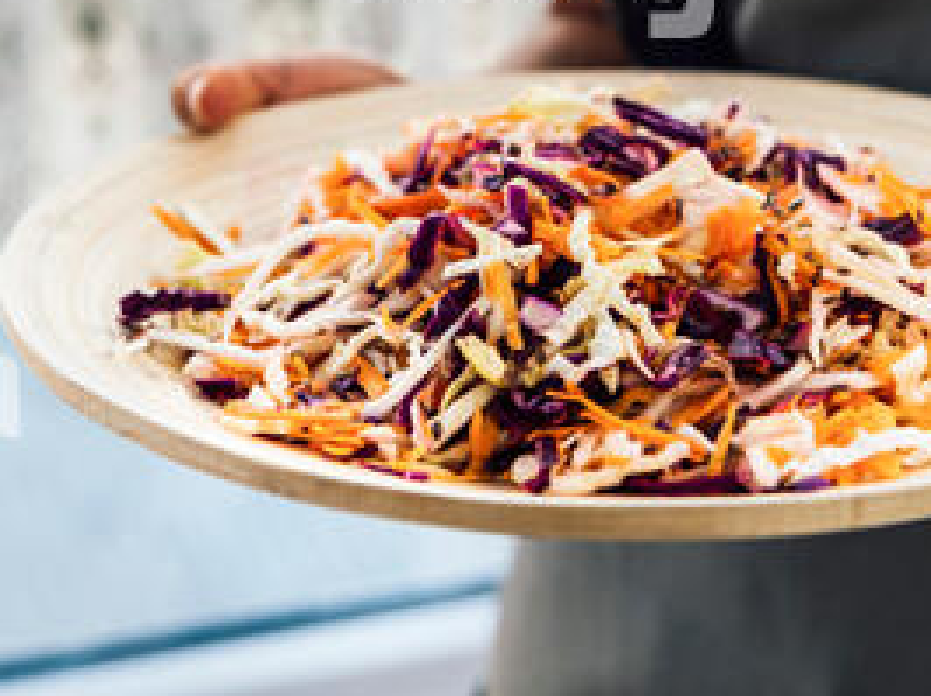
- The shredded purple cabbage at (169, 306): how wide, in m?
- approximately 0.009 metres
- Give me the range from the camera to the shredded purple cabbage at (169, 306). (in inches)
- approximately 35.5 inches
